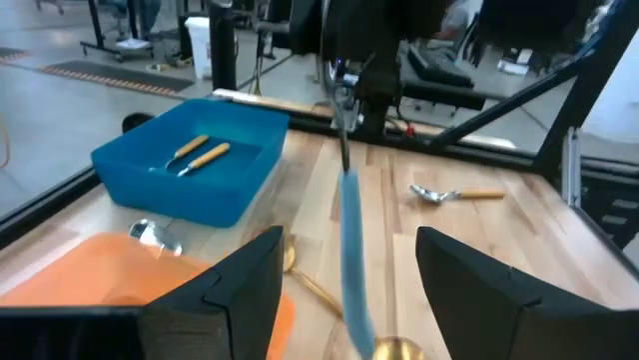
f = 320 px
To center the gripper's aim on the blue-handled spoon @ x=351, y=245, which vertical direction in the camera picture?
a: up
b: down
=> b
